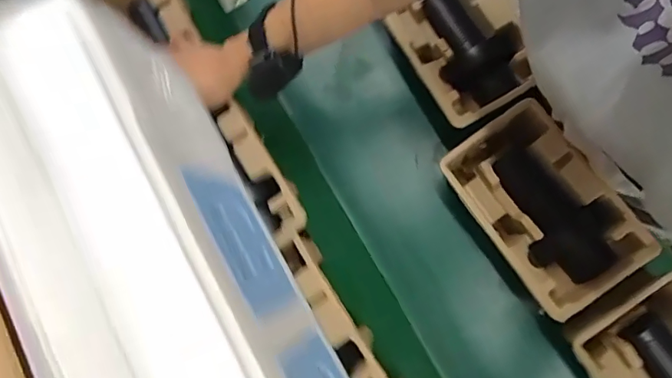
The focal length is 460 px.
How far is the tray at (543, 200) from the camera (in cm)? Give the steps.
Edges: (487, 124), (610, 290)
Real size: about 25.3 cm
Apparent size = sqrt((610 - 487)^2 + (290 - 124)^2) = 207 px
Depth = focal length * real size / apparent size = 460 * 25.3 / 207 = 56.2 cm
